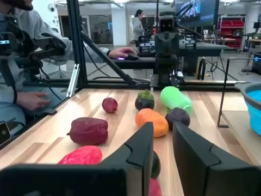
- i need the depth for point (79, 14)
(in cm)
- Roughly 72.0 cm
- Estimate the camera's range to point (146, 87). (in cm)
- Roughly 75.1 cm
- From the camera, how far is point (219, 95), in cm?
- Roughly 66.3 cm
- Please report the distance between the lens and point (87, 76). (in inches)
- Roughly 34.9 in
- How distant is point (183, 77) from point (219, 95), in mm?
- Roughly 173 mm
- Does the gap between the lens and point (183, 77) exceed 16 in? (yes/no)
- Yes
